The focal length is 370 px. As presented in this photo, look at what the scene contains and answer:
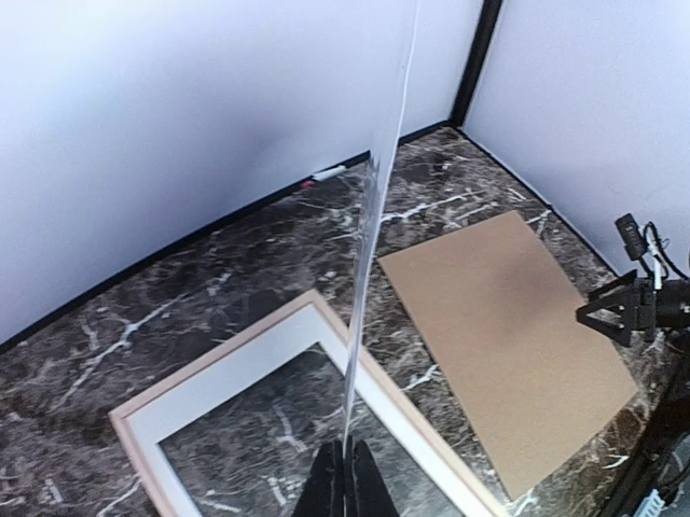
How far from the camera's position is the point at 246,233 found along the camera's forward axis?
58.2cm

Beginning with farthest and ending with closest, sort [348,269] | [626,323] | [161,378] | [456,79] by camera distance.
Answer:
[456,79] > [348,269] > [161,378] > [626,323]

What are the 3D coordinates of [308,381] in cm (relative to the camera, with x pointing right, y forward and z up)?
(-3.4, 45.7, -15.6)

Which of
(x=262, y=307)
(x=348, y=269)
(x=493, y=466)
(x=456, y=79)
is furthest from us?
(x=456, y=79)

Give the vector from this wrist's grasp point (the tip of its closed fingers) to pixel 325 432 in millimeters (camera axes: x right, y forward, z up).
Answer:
(-15, 329, -158)

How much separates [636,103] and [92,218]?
35.03 inches

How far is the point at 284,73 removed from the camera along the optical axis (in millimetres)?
475

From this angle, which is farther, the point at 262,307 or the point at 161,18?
the point at 262,307

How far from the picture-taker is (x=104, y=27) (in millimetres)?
282

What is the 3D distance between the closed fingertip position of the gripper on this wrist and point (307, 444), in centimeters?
36.4

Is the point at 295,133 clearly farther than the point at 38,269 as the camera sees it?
Yes

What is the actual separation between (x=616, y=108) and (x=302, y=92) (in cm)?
55.6

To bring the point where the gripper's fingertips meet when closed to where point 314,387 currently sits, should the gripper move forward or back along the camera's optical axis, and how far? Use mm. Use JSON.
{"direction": "forward", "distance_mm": 361}

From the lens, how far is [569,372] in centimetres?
46.8

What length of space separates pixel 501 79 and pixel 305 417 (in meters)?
0.747

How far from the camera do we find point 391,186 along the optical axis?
655mm

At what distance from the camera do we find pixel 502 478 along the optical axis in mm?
386

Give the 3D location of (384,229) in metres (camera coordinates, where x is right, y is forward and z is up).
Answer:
(0.080, 0.600, 0.049)

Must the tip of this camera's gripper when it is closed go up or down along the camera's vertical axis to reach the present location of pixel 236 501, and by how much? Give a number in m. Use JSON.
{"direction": "down", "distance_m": 0.233}

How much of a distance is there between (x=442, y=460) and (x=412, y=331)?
0.601ft

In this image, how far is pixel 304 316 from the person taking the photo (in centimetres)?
49.5

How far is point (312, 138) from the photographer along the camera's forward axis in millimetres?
605

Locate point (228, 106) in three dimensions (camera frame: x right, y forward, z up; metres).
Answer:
(-0.147, 0.462, 0.210)

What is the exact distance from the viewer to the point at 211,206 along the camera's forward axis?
1.892ft

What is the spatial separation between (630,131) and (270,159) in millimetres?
647

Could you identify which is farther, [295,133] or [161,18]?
[295,133]

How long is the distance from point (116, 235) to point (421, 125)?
648mm
